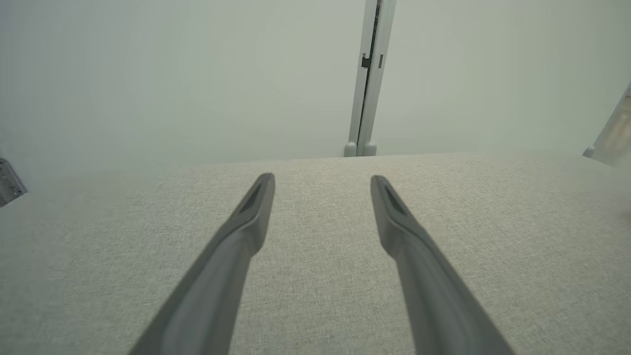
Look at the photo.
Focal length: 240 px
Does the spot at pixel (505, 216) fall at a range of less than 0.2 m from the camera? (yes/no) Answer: No
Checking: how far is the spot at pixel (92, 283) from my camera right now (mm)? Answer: 185 mm
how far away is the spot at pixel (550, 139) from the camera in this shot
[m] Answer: 0.897 m
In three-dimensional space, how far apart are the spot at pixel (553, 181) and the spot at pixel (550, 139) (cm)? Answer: 76.5 cm
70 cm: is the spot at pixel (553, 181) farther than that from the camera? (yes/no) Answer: No
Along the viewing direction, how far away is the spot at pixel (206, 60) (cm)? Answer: 59.2 cm
